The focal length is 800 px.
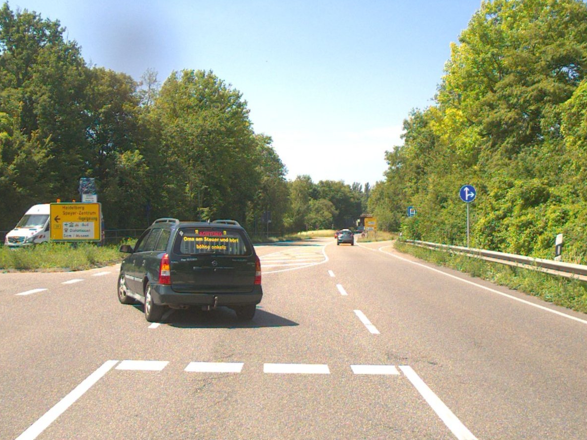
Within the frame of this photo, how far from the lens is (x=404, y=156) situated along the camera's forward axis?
2440 inches

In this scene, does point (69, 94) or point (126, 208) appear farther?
point (126, 208)

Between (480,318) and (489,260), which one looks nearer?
(480,318)

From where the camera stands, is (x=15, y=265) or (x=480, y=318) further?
(x=15, y=265)

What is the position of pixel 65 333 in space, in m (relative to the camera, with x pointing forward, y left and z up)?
(10.52, 3.03, -1.43)

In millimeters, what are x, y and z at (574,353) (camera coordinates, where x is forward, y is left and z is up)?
(9531, -3329, -1514)

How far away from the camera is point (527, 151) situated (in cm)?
3425

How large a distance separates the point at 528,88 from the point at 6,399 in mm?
30789

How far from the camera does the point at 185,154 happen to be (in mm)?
77419

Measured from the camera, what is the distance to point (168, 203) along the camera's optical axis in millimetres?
67042

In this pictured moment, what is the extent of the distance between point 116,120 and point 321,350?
56.1 metres

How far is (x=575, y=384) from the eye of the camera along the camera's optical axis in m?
7.69

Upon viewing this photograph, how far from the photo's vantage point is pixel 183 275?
1118cm

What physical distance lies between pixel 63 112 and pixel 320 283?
3653 centimetres

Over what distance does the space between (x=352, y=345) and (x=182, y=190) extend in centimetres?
5911

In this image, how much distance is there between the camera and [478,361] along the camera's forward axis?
8.90m

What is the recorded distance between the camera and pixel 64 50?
176ft

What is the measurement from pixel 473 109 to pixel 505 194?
764cm

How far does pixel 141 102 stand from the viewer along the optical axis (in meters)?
68.0

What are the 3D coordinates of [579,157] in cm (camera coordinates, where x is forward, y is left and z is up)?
(2233, -795, 165)

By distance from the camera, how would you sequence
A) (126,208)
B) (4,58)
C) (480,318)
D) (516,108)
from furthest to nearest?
(126,208), (4,58), (516,108), (480,318)

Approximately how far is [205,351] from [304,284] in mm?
10365

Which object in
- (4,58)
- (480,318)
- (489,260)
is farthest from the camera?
(4,58)
